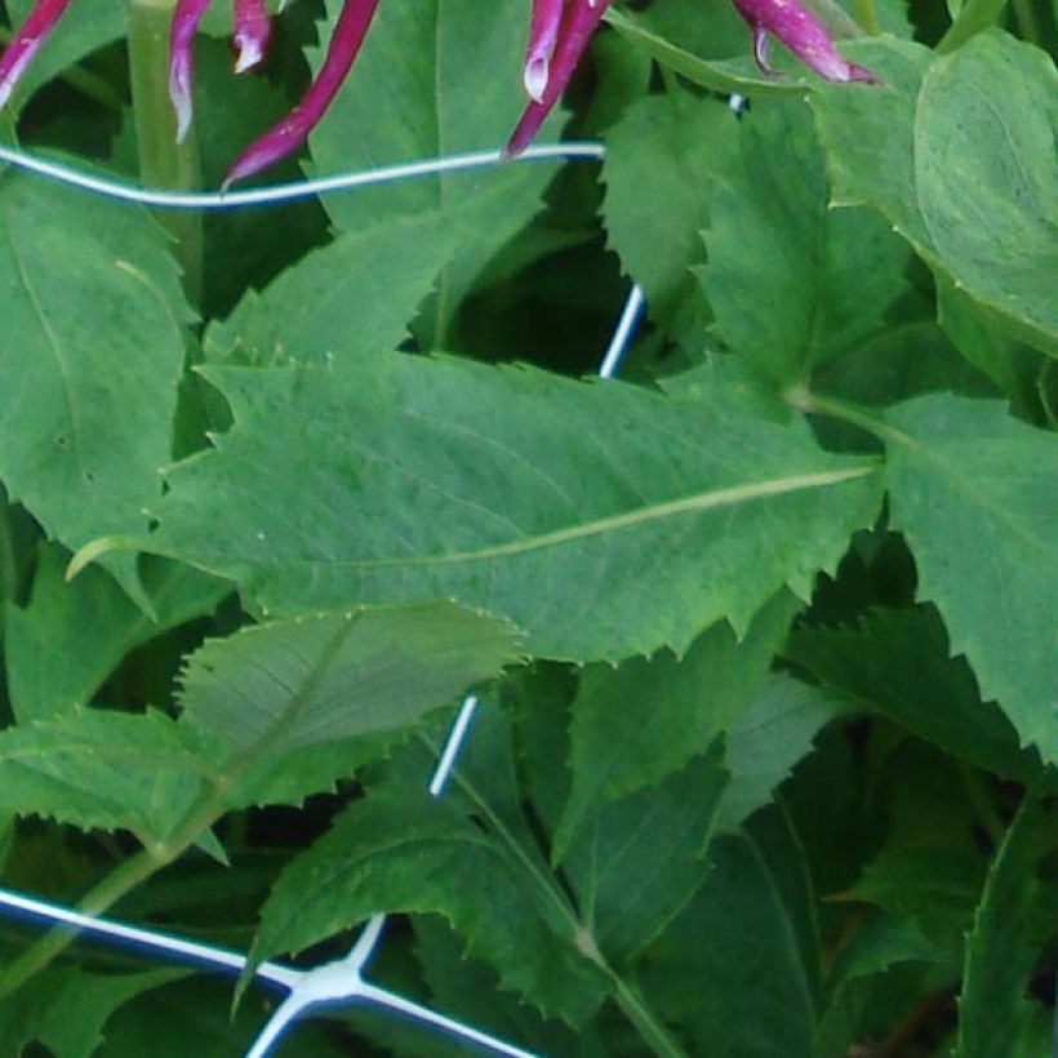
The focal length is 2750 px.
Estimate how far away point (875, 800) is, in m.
0.537
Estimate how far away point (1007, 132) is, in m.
0.401
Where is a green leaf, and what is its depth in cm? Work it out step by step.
Location: (514, 499)
Endpoints: (173, 479), (870, 520)
Apparent size = sqrt((870 - 173)**2 + (520 - 479)**2) = 698 px
True size ~ 10.5 cm
Depth = focal length * true size / apparent size = 2750 * 10.5 / 698 = 41.4 cm
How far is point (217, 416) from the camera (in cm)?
44.6
